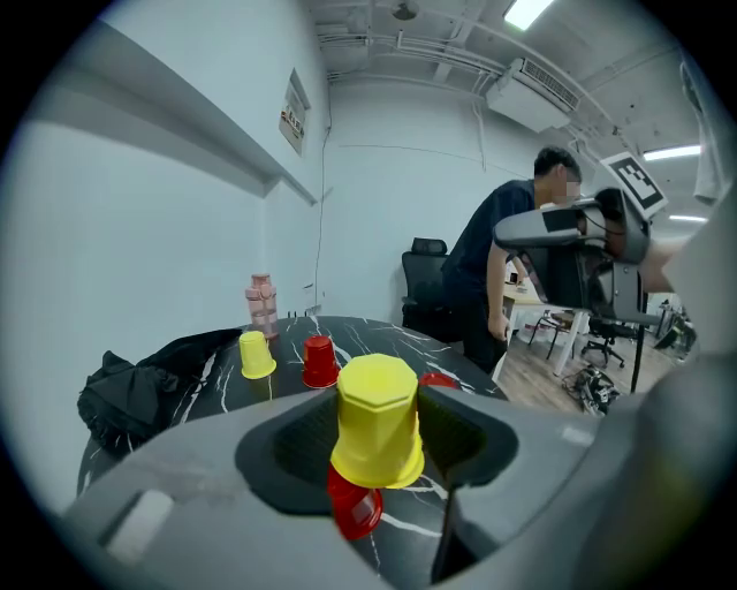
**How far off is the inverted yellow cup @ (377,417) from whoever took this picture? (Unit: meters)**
About 0.088 metres

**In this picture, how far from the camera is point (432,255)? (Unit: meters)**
About 1.531 metres

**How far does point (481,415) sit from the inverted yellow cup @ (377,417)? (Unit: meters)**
About 0.056 metres

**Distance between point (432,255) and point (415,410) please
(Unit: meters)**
About 1.601 metres

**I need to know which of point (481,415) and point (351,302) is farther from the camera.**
Point (351,302)

